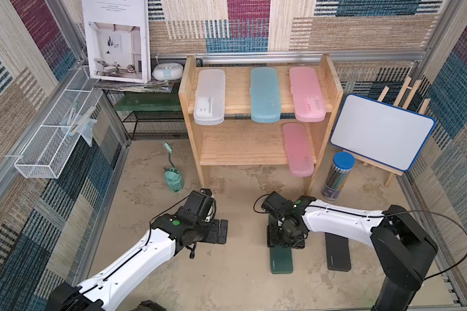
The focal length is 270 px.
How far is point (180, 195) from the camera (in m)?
1.038
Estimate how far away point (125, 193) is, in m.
1.054
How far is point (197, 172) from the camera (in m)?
0.905
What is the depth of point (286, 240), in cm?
78.9
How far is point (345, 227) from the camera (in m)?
0.551
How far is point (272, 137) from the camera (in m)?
0.931
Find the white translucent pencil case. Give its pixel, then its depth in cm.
(210, 96), 70.2 cm
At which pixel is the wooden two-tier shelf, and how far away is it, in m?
(252, 116), 0.662 m
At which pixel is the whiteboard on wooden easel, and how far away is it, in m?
(356, 132), 0.967 m
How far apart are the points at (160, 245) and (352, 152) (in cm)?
80.6
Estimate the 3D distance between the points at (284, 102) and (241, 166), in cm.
46.9
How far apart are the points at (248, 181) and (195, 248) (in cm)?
41.6
